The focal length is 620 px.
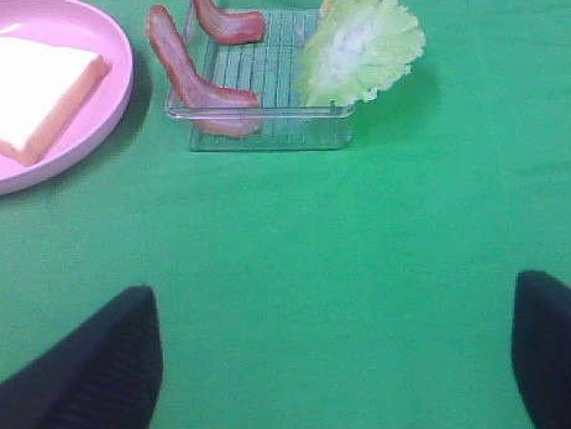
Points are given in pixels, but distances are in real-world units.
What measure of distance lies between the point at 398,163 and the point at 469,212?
62 mm

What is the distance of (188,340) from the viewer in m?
0.377

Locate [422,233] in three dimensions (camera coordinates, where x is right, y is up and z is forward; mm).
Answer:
(91, -12, 408)

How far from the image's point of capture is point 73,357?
0.093 metres

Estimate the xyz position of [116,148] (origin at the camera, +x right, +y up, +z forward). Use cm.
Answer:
(-12.5, 4.9, 46.9)

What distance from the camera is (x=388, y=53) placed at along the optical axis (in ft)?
1.399

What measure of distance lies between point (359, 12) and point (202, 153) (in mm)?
158

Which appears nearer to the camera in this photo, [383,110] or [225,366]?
[225,366]

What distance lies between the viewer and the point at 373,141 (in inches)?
18.00

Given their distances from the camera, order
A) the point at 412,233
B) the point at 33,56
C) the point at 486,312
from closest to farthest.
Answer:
the point at 486,312, the point at 412,233, the point at 33,56

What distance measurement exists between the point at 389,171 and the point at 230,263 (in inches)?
5.18

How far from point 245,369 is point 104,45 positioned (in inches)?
11.98

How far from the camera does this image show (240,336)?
376mm

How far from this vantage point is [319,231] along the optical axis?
1.358 ft

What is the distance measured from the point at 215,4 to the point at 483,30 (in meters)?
0.243

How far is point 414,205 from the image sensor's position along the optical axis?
421mm

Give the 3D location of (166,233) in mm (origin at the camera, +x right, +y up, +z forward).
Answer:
(-79, -12, 422)

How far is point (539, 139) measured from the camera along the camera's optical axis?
0.448 metres

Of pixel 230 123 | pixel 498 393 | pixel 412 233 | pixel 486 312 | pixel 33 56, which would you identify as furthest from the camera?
pixel 33 56

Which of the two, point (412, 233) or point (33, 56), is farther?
point (33, 56)

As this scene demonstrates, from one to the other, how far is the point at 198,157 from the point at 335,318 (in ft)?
0.533

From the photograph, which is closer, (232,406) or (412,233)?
(232,406)

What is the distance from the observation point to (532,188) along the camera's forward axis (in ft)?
1.385
